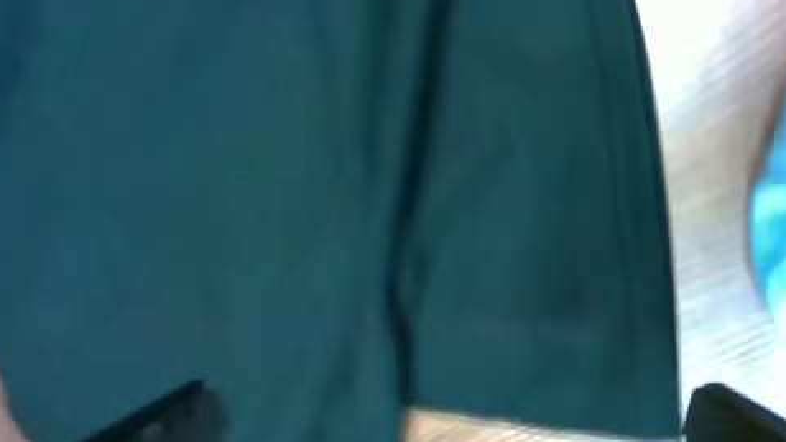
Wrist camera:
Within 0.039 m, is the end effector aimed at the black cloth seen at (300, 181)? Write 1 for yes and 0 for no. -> 0
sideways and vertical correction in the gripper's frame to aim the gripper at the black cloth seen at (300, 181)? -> To center the black cloth seen at (300, 181) on the tool axis, the gripper moves 0.087 m left and 0.035 m down.
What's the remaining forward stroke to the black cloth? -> To be level with the black cloth, the gripper must still advance 0.205 m.
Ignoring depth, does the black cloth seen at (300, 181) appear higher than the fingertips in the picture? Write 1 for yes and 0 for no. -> 1.
